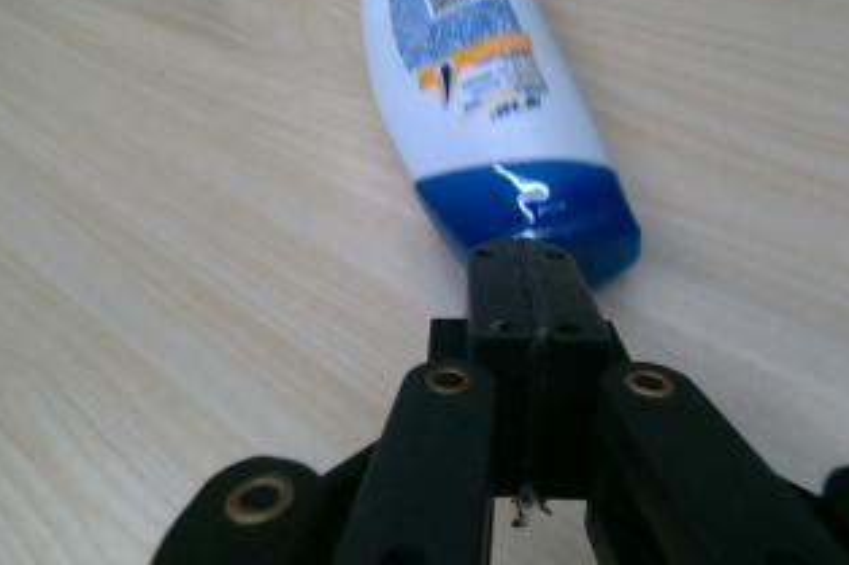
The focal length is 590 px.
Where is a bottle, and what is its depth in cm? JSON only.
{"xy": [490, 125], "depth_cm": 15.5}
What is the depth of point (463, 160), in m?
0.155
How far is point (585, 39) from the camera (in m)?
0.214
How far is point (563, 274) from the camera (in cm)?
9.2
